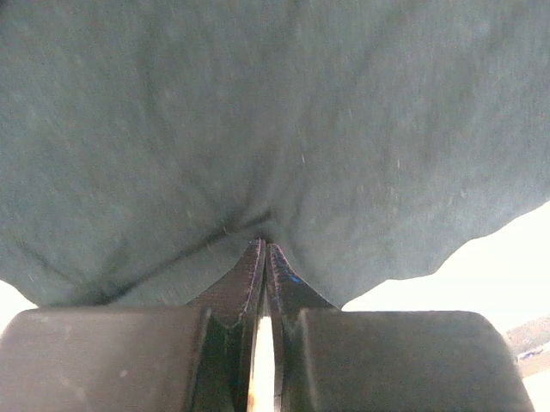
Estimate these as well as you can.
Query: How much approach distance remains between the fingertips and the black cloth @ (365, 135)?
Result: Roughly 2.3 cm.
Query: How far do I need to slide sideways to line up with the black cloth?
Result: Roughly 3.9 cm to the right for the black cloth.
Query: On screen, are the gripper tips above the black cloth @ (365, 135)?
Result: No.
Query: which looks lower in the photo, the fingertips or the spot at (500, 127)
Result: The fingertips are lower in the photo.
